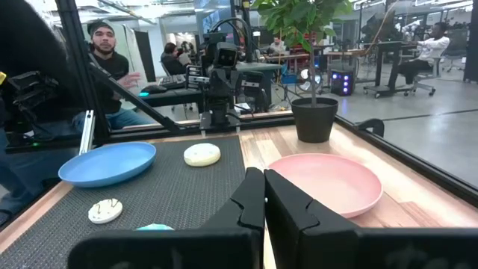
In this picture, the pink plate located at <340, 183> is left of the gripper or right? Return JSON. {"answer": "right"}
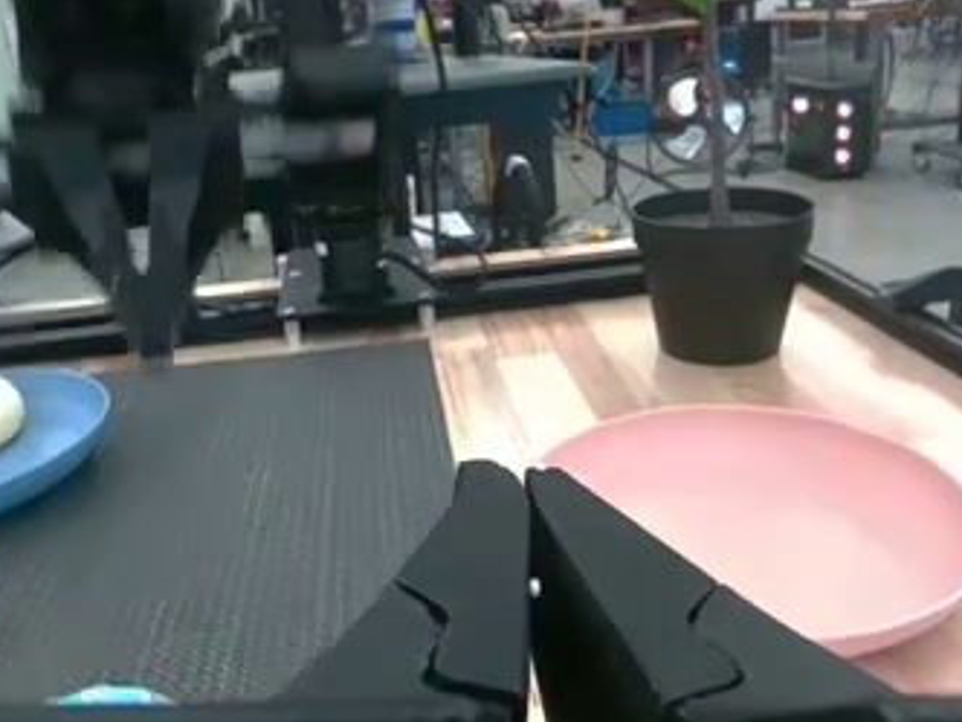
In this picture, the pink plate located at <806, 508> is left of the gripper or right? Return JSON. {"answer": "right"}
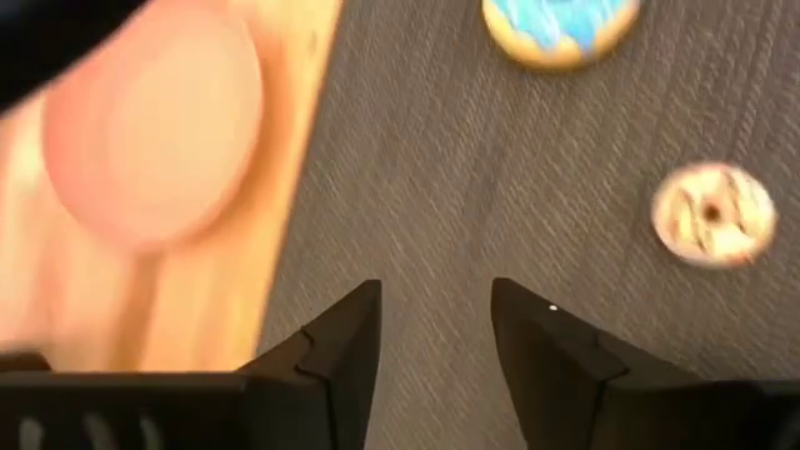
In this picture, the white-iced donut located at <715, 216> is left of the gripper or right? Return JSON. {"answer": "right"}
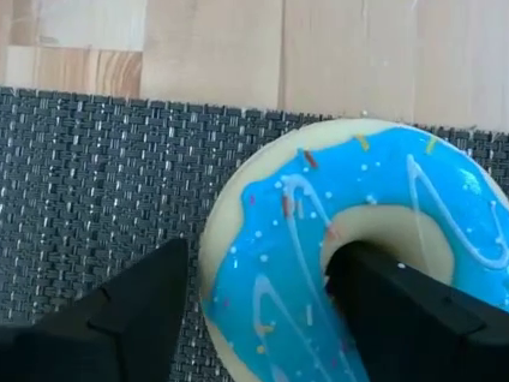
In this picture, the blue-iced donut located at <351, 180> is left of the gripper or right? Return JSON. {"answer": "right"}
